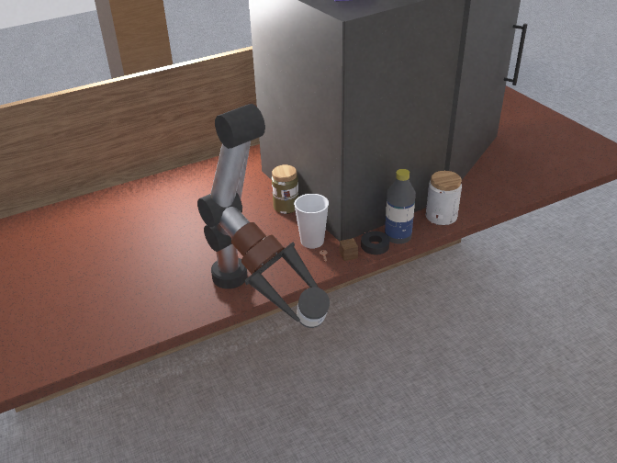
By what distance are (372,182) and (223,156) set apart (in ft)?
1.528

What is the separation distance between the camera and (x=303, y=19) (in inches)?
54.09

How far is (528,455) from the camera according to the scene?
77.84 inches

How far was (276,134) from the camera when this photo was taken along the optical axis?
1.680m

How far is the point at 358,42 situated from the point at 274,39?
29.3 centimetres

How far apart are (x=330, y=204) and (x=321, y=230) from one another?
0.068 m

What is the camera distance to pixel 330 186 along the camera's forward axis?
1526 millimetres

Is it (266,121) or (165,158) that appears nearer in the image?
(266,121)

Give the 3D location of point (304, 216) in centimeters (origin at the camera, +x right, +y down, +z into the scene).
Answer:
(-1.0, -3.5, 150.0)

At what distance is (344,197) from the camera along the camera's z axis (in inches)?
59.27

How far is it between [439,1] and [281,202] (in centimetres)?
60.3

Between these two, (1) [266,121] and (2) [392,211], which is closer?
(2) [392,211]

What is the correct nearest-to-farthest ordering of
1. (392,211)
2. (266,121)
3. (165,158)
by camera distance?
(392,211)
(266,121)
(165,158)

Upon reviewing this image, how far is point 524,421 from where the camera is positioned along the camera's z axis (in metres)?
2.073

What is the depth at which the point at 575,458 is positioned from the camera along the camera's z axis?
196.6 centimetres

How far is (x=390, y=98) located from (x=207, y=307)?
0.604 m

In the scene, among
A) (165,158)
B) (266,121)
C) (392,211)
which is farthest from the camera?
(165,158)

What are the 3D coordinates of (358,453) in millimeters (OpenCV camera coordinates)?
(151, 675, 1986)

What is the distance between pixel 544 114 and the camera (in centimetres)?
207.3

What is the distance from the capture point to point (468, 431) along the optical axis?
2.045 m

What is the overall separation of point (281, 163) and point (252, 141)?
1.032 ft

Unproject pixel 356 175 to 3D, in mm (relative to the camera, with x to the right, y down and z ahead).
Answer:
(109, -129, 1488)
